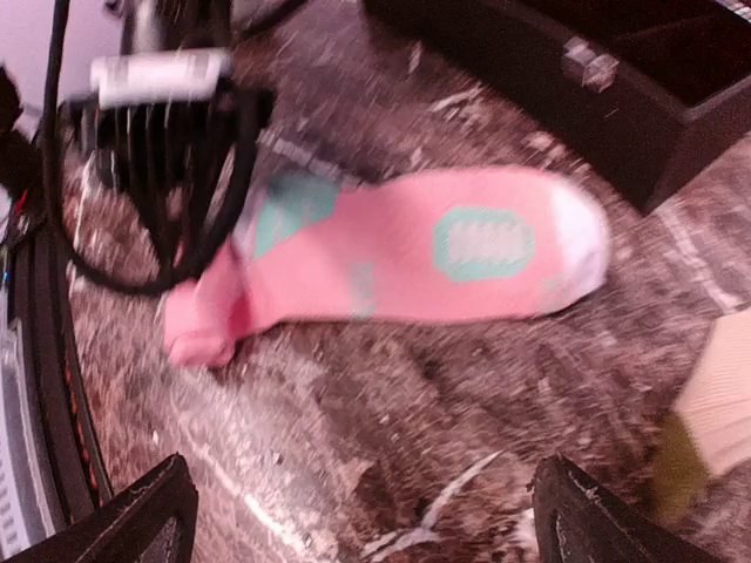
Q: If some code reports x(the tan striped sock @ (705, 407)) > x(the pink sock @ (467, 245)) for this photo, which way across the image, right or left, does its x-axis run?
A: right
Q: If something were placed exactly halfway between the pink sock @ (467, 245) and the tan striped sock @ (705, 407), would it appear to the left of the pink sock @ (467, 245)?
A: no
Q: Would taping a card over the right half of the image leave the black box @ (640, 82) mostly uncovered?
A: no
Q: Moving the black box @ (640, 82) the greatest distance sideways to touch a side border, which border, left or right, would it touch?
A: left
